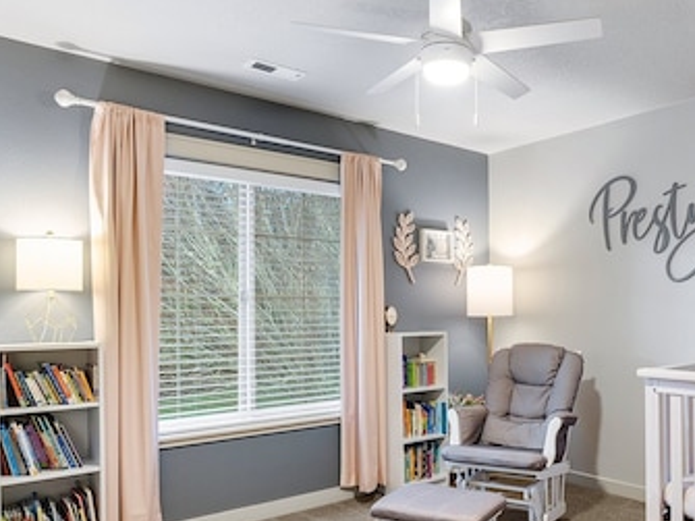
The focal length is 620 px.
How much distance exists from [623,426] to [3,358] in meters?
3.48

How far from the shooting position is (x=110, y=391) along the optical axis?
3.28 meters

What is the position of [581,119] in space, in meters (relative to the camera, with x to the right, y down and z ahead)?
(1.59, -0.95, 4.05)

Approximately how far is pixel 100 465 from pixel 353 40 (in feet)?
7.58

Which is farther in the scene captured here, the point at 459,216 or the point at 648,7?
the point at 459,216

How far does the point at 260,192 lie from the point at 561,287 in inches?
85.7

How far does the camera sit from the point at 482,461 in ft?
10.9

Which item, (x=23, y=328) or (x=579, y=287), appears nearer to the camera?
(x=23, y=328)

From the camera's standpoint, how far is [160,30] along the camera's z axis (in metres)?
3.10

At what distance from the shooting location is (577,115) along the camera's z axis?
3.97 m

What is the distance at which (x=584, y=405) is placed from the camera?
4115 mm

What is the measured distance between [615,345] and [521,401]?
788mm

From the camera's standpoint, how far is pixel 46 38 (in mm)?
3271

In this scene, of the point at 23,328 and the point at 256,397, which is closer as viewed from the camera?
the point at 23,328

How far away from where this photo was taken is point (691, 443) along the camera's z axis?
284cm

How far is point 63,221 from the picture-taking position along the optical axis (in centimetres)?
336

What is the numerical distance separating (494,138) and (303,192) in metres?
1.51

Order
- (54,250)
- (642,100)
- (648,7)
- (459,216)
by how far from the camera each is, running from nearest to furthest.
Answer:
(648,7) → (54,250) → (642,100) → (459,216)

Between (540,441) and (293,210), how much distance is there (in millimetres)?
2106

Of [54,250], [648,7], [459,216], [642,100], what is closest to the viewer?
[648,7]

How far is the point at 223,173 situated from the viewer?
385 cm

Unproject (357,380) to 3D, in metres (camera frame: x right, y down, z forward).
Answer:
(0.08, 0.79, 4.03)

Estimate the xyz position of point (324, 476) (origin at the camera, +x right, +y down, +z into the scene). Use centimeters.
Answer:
(-13, 139, 397)
